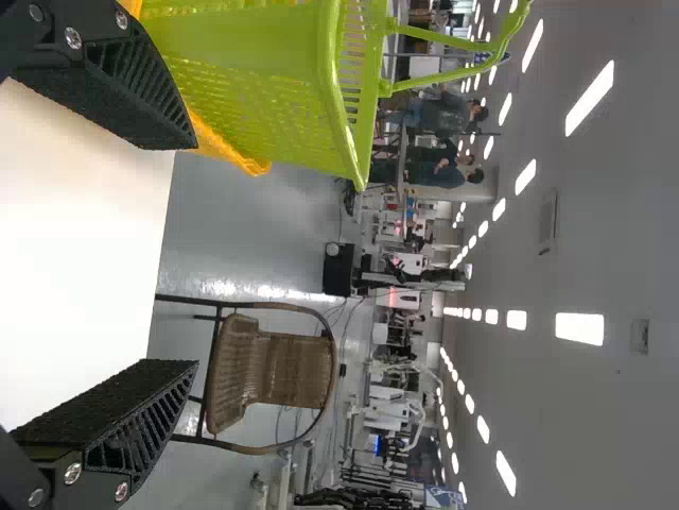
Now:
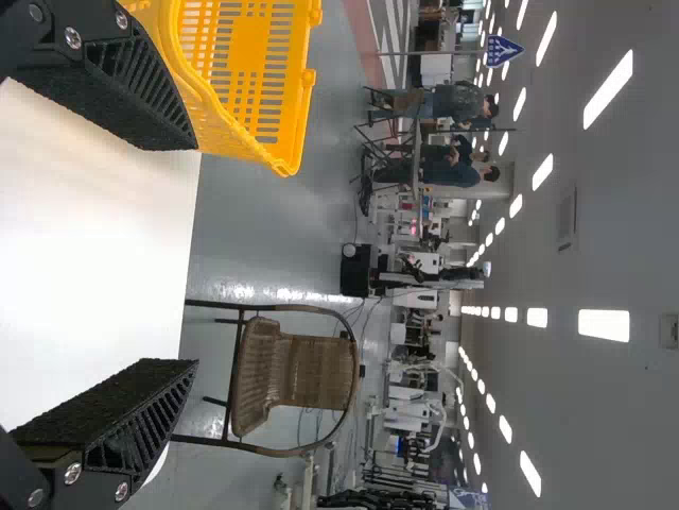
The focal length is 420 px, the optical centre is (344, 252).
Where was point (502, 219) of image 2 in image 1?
[485, 222]
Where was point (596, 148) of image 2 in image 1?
[577, 155]
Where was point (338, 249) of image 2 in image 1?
[322, 248]
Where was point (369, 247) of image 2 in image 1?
[353, 246]
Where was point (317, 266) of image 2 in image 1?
[300, 264]
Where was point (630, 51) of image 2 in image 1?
[611, 63]
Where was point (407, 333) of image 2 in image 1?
[389, 333]
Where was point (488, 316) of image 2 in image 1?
[469, 317]
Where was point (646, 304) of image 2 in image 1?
[620, 309]
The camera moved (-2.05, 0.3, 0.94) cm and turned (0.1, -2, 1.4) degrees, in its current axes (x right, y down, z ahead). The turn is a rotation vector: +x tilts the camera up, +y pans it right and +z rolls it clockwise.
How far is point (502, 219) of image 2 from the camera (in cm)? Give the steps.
In image 1: (485, 222)
Lens distortion: small
With the camera's turn undone = (485, 222) rotated by (-0.1, 2, -1.4) degrees = (501, 219)
Parallax in x = 501 - 502 = -1 px, too small to triangulate
Depth ≈ 812.7 cm
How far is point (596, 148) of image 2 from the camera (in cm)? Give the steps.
In image 1: (577, 155)
Lens distortion: small
With the camera's turn undone = (577, 155) rotated by (-0.1, 2, -1.4) degrees = (594, 148)
Parallax in x = 594 - 596 = -2 px, too small to triangulate
Depth ≈ 447.8 cm
